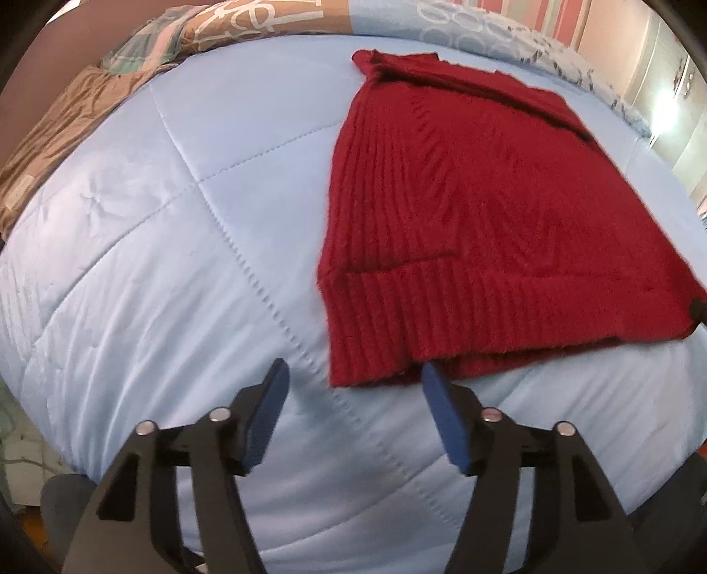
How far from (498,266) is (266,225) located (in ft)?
0.461

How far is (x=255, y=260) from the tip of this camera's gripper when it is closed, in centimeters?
7.9

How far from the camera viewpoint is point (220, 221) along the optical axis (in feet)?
0.531

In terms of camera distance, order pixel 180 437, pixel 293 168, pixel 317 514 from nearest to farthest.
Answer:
pixel 180 437 < pixel 317 514 < pixel 293 168

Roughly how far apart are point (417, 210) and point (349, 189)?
42 millimetres

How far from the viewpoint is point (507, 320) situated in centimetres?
12.1

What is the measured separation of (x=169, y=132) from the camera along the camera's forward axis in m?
0.232

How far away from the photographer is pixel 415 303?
0.122 meters

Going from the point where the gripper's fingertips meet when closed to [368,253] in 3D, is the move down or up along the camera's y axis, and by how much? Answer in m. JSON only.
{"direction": "up", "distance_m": 0.053}

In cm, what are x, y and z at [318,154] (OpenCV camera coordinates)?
(-2.9, -10.8, 19.6)

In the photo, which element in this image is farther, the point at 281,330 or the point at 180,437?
the point at 281,330

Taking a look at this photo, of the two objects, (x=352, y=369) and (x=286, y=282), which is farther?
(x=286, y=282)

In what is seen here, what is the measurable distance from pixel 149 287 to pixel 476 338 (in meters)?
0.191

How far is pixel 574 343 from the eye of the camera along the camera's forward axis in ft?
0.395

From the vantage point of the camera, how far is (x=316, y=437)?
0.364 feet

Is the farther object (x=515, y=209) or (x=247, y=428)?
(x=515, y=209)

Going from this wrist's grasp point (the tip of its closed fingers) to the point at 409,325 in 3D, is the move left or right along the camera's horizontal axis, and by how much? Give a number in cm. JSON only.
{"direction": "right", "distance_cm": 2.5}

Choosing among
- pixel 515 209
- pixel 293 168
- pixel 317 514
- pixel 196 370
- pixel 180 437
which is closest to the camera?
pixel 180 437

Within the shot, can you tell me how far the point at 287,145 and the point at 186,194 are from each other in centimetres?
9.3

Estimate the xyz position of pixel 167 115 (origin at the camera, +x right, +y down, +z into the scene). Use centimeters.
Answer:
(-27.2, -25.4, 26.3)

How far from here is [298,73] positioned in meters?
0.311

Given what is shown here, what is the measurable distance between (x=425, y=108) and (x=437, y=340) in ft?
0.809

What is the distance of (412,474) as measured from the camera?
103 mm

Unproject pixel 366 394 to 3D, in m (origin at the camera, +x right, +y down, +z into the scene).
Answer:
(0.006, 0.049, 0.121)

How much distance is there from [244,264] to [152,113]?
405 mm

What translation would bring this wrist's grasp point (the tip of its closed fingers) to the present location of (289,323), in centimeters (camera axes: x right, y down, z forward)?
(-3.2, -1.8, 0.4)

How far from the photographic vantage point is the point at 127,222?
16.3 cm
